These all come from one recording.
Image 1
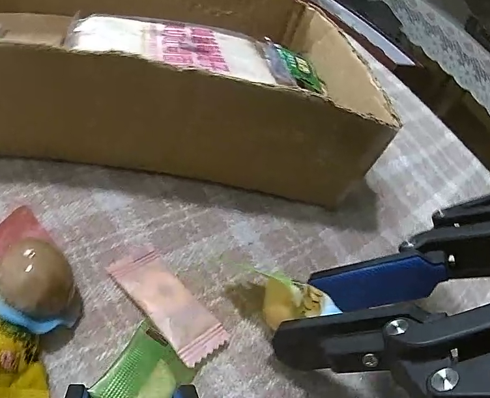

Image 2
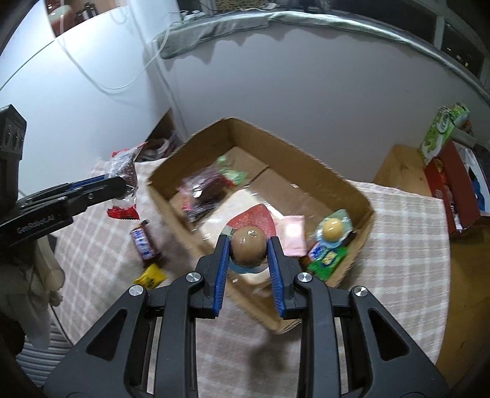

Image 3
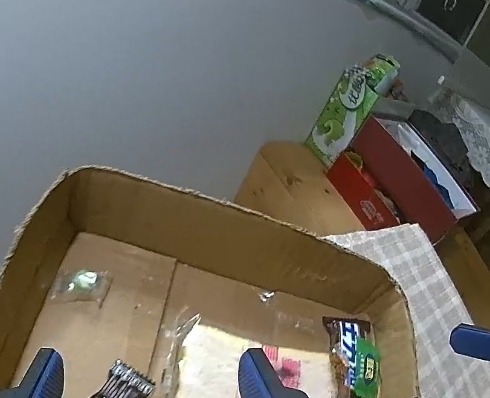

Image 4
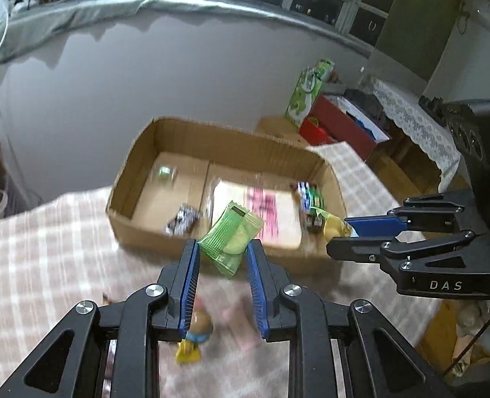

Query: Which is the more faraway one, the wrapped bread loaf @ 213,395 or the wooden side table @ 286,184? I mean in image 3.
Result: The wooden side table.
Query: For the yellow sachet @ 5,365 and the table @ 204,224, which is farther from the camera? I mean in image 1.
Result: The table.
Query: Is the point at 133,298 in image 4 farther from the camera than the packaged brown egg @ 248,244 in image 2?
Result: No.
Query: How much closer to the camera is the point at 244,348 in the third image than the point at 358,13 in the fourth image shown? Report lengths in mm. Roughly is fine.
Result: 1204 millimetres.
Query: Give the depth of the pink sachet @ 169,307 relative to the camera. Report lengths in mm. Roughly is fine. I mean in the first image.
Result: 141 millimetres.
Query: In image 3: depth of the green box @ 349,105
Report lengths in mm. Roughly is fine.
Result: 850 millimetres.
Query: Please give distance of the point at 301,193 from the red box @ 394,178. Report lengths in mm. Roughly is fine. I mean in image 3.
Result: 218 millimetres.
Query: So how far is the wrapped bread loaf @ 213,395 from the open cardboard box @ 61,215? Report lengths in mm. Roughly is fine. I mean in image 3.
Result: 149 millimetres.
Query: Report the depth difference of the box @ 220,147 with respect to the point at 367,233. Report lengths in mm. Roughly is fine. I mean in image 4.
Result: 146 millimetres.
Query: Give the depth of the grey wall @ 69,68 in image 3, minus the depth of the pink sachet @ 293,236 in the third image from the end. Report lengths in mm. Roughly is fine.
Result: 328 millimetres.
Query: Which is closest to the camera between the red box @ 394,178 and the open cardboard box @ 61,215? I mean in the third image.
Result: The open cardboard box.
